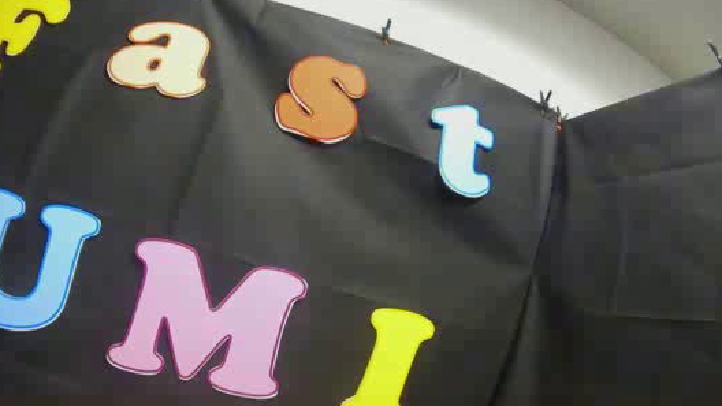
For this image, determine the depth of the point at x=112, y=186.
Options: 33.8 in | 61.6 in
33.8 in
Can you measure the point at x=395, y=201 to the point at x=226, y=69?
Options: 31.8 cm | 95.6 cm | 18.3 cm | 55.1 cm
55.1 cm
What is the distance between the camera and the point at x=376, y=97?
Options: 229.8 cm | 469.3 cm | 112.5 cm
112.5 cm
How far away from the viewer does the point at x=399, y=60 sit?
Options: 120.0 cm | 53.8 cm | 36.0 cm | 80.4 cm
120.0 cm
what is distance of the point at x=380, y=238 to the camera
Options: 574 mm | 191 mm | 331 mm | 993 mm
993 mm
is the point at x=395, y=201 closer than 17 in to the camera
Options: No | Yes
No
